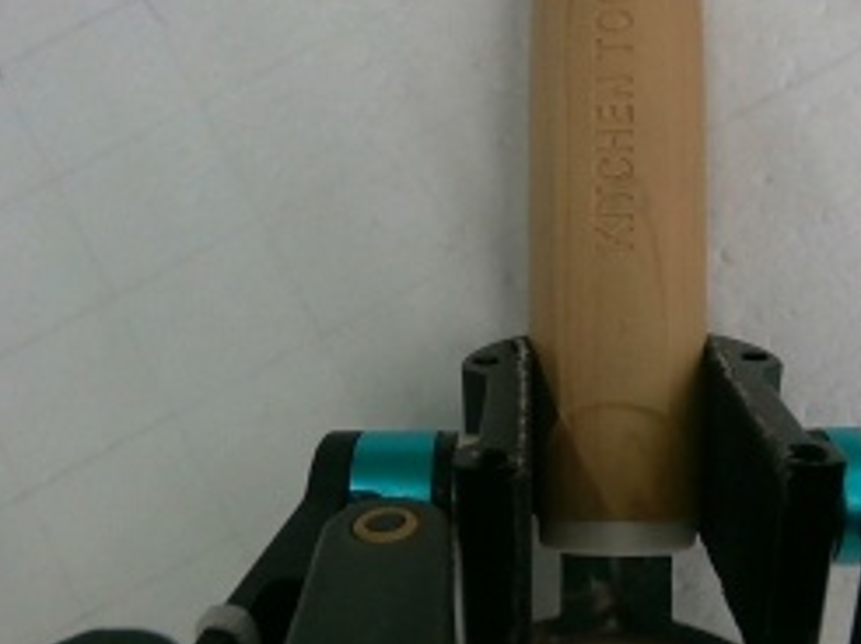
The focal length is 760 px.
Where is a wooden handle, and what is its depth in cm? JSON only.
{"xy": [614, 50], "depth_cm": 8.9}
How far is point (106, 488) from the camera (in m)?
0.107
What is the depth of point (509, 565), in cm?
6.9
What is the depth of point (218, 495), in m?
0.107
